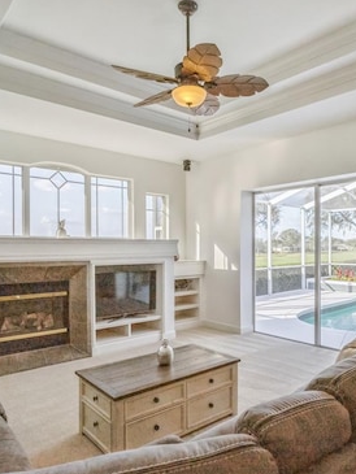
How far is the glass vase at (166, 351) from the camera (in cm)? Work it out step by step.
Edge pixels: (165, 339), (165, 366)
Actual span ≈ 20.7 cm
Apparent span = 366 - 339 = 27 px
Focal length ≈ 350 px
Depth = focal length · actual span / apparent span = 350 · 20.7 / 27 = 268.3 cm
